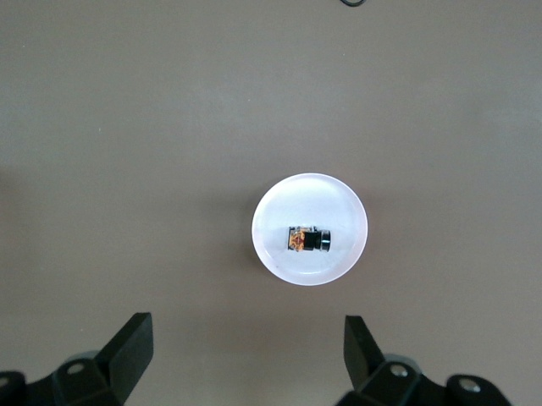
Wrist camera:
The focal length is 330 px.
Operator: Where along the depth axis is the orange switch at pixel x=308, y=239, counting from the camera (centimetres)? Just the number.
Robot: 51.4
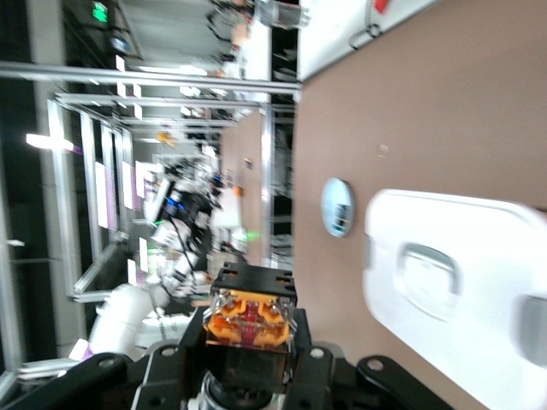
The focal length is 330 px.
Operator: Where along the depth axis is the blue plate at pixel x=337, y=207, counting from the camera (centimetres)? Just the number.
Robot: 105.1
